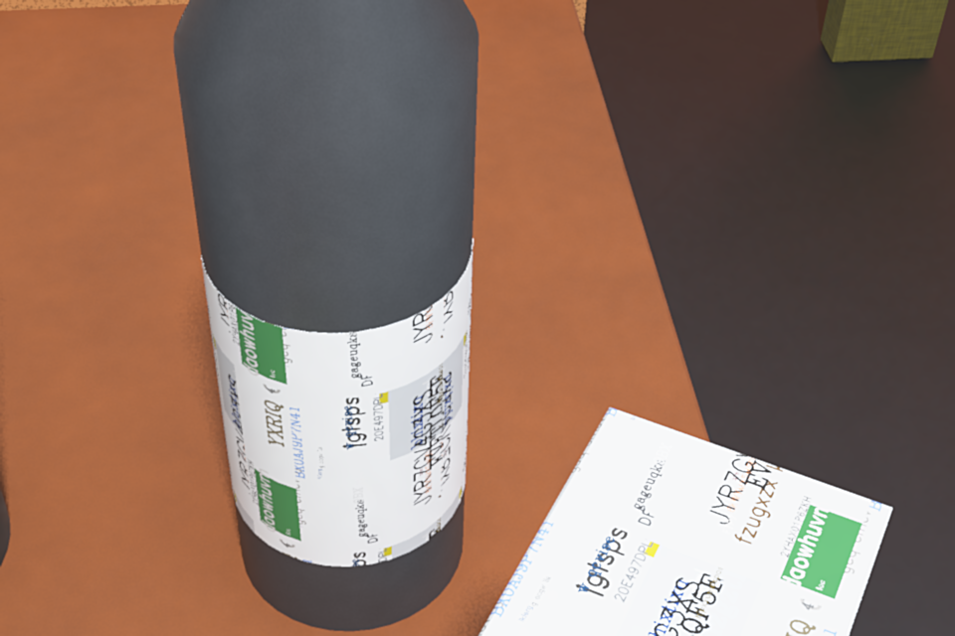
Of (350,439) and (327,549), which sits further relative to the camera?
(327,549)

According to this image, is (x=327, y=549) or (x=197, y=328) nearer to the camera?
(x=327, y=549)

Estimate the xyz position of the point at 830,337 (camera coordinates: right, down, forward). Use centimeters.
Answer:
(38.4, 2.1, 158.6)

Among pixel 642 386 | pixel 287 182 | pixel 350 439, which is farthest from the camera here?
pixel 642 386

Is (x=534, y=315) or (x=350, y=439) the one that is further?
(x=534, y=315)

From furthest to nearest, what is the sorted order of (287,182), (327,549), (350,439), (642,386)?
(642,386) → (327,549) → (350,439) → (287,182)

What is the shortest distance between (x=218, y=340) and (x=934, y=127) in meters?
1.580

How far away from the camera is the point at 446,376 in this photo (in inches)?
18.96

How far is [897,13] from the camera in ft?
6.367

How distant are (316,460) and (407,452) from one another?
31mm

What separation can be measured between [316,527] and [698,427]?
19.7 cm

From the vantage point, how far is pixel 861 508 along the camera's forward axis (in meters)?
0.309

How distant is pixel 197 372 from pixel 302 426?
18.7cm

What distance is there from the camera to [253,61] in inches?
15.28

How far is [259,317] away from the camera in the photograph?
0.445 m

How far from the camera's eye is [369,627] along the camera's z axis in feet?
1.796

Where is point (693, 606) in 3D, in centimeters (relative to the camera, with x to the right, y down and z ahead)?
(4.3, 5.7, 28.9)

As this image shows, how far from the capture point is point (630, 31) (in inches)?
80.00

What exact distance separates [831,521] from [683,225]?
4.704ft

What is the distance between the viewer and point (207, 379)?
2.109 feet

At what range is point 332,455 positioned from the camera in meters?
0.480

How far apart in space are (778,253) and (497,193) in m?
1.001

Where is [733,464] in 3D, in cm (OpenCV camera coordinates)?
(5.6, 3.2, 31.7)
